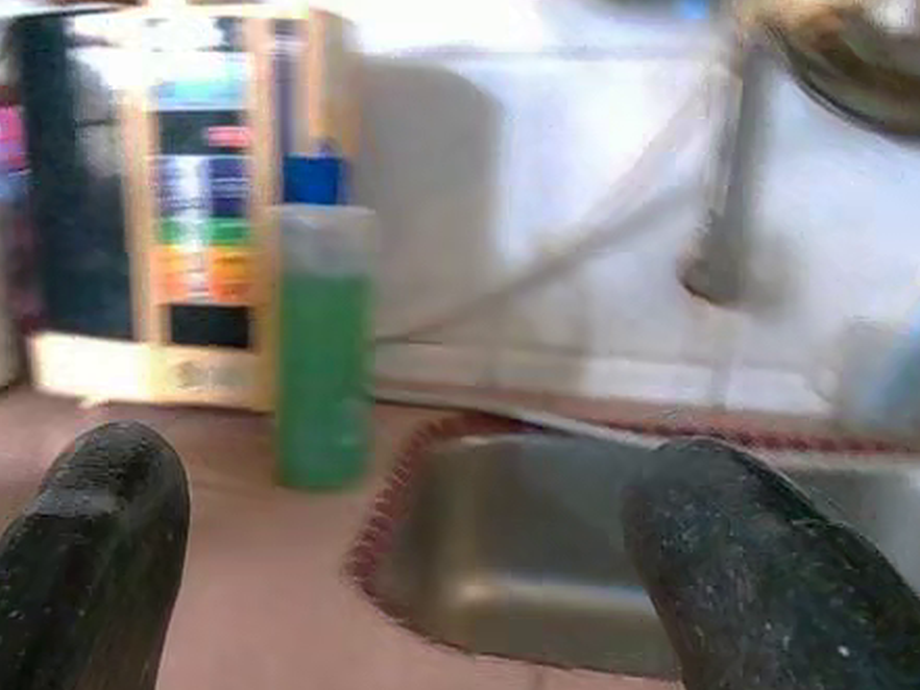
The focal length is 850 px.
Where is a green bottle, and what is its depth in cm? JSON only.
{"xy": [320, 345], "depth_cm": 48.7}
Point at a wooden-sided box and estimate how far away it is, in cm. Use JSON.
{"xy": [199, 188], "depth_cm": 55.4}
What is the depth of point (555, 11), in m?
0.637
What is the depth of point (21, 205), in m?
0.605
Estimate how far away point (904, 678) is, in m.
0.060
